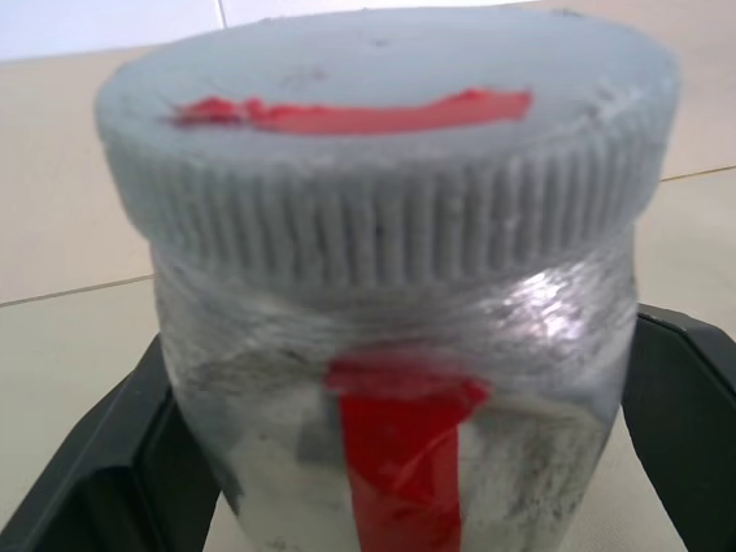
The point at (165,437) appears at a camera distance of 6cm.
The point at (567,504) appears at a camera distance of 7cm.
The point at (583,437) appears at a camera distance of 7cm.
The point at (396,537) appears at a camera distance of 6cm.
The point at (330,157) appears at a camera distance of 5cm.
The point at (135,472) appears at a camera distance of 6cm.
